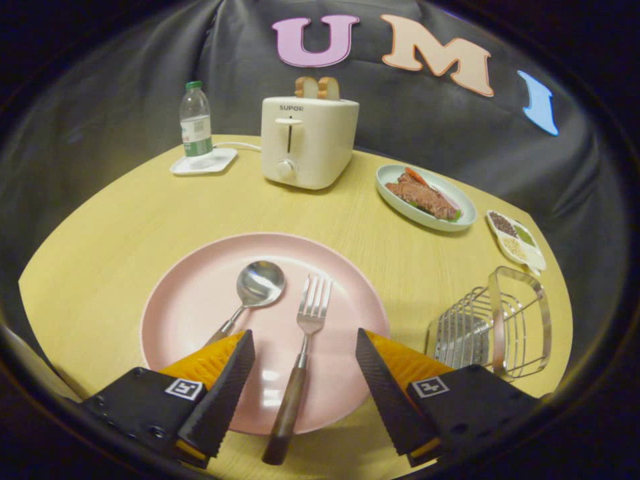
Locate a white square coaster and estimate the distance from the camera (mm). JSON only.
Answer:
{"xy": [205, 163], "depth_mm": 400}

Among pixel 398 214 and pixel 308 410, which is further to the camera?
pixel 398 214

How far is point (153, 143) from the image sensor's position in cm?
60.2

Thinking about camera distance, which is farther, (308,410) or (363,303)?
(363,303)

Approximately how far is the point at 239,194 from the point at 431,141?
55.8cm

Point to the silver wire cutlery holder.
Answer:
(492,327)

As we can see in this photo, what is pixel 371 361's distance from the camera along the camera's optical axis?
10.6cm

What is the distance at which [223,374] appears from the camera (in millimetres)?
78

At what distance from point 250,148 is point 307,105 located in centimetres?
30.6

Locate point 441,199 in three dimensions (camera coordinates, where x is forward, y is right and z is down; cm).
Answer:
(29.8, 18.8, -7.3)

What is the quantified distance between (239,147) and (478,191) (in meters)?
0.666

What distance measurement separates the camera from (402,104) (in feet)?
1.562

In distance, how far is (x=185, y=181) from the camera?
14.35 inches

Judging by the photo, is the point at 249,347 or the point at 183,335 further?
the point at 183,335

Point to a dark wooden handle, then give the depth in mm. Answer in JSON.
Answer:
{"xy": [300, 363], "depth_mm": 144}

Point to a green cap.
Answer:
(193, 85)

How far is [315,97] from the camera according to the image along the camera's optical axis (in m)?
0.308

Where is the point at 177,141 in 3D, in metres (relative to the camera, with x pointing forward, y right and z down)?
(0.681, -0.588, -0.485)

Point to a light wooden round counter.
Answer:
(99, 260)

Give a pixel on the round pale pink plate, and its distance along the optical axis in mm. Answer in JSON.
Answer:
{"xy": [192, 313], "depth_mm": 168}

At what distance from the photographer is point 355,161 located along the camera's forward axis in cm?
48.5

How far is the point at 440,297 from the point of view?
8.76 inches

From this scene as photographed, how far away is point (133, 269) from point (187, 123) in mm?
329
